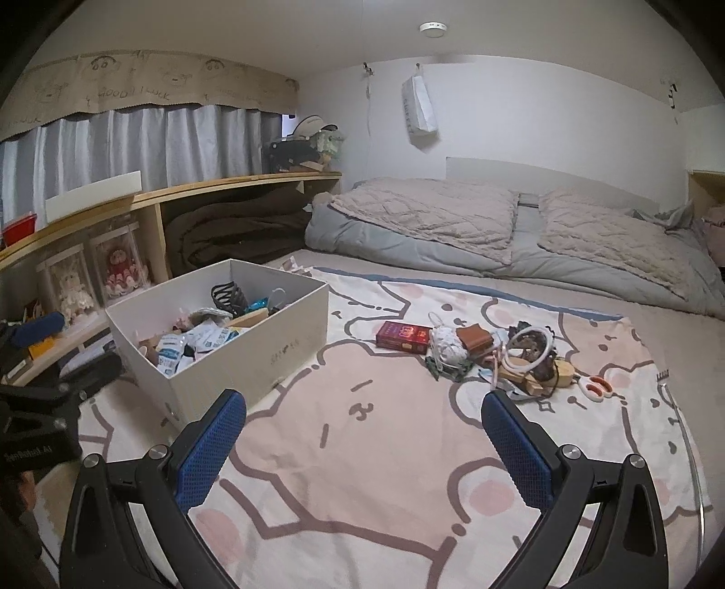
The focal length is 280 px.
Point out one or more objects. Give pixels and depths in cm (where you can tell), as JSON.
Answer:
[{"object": "white box", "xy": [254, 358], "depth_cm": 32.9}, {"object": "red book", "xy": [403, 336], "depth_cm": 45.7}, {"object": "white ring", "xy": [528, 347]}, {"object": "bear-print blanket", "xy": [363, 453], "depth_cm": 27.1}]

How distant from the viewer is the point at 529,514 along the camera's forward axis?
178 millimetres

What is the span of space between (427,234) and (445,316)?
456mm

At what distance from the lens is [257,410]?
1.074 ft

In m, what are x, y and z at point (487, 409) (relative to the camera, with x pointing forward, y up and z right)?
(0.101, -0.039, 0.049)

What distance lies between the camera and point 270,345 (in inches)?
13.84

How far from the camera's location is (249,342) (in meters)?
0.32

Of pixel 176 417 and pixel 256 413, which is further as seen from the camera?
pixel 256 413

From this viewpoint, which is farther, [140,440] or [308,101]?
[308,101]

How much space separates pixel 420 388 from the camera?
1.221 feet

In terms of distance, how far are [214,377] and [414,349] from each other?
304 mm

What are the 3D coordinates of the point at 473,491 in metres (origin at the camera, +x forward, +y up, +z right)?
(0.216, -0.174, 0.106)

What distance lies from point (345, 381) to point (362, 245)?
66.8cm

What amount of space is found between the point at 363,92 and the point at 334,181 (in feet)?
1.76

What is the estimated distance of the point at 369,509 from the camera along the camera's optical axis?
0.21m

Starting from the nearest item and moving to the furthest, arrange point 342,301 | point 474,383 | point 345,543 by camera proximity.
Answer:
point 345,543 < point 474,383 < point 342,301

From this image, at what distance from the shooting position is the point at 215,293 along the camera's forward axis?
49.4 centimetres

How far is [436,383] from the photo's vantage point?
0.38 m
